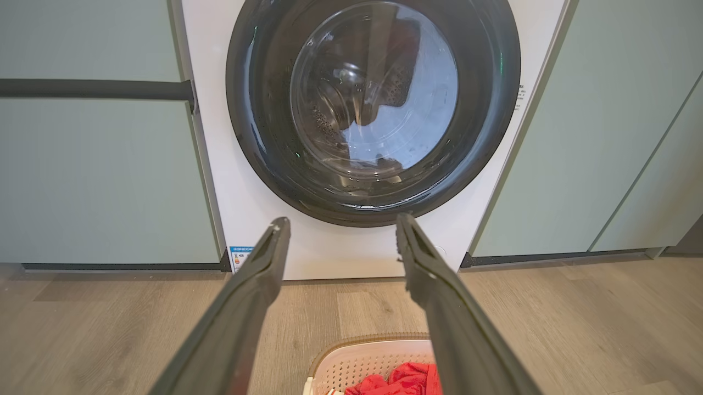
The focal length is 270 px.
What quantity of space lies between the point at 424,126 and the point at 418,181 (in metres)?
0.110

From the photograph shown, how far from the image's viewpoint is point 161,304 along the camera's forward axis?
640mm

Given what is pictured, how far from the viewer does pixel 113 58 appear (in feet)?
1.314

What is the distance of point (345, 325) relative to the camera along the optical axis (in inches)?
24.67

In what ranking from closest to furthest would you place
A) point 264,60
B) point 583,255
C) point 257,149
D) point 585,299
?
point 264,60 → point 257,149 → point 585,299 → point 583,255

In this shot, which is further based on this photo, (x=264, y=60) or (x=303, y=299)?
(x=303, y=299)

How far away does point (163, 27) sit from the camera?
0.387m

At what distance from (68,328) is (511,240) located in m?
1.106

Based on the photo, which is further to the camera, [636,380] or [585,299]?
[585,299]

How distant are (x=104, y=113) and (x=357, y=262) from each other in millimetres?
590

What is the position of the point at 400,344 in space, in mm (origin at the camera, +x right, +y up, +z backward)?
(85, -267, -460)

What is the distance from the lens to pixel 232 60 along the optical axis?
0.392 m

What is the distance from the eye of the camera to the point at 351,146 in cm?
53.3

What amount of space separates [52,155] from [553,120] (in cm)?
98.3

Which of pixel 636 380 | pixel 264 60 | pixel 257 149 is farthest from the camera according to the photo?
pixel 636 380

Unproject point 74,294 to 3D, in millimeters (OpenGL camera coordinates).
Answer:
(-694, -263, -641)

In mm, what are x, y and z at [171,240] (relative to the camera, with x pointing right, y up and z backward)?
(-405, -114, -601)

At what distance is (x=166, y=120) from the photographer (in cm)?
46.1

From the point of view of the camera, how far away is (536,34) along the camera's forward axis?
446 millimetres

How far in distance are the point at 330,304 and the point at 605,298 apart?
2.681 feet

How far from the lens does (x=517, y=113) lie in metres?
0.516

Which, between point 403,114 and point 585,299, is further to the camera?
point 585,299

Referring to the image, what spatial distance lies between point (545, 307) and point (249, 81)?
0.906 m
